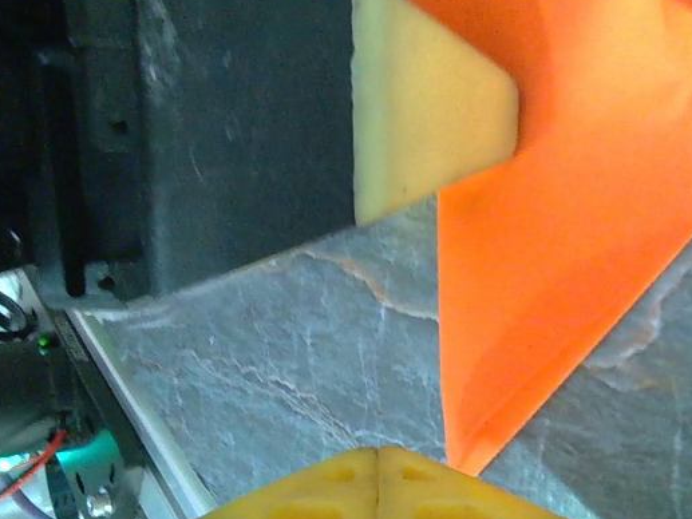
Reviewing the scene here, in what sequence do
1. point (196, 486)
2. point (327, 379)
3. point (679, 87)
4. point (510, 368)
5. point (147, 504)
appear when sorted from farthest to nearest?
point (147, 504), point (196, 486), point (327, 379), point (510, 368), point (679, 87)

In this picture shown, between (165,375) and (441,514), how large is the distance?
0.177 metres

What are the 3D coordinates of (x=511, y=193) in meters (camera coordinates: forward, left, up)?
(0.100, -0.032, 0.013)

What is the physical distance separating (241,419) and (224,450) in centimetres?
1.9

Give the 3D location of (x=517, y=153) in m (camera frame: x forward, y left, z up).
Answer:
(0.099, -0.033, 0.020)

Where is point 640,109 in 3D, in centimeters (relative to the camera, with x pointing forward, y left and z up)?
(8.3, -4.8, 2.5)

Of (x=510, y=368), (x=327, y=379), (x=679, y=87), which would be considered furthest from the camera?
(x=327, y=379)

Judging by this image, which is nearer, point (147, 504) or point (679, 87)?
point (679, 87)

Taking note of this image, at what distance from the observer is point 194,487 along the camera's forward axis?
0.206m

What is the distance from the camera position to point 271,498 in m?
0.072

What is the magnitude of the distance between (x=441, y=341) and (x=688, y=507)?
0.054 m

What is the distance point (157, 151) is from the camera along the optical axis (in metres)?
0.079

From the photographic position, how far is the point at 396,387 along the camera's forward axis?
125 mm

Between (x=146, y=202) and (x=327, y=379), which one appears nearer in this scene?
(x=146, y=202)

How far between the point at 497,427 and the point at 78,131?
94mm

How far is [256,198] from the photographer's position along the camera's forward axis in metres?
0.079

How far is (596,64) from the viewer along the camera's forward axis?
0.087 meters

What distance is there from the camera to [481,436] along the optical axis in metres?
0.107

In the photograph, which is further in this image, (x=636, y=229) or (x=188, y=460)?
(x=188, y=460)

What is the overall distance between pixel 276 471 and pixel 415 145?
0.122 meters

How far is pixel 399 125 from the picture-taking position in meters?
0.079

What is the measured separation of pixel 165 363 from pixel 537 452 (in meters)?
0.167

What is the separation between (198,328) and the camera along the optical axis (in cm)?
20.0
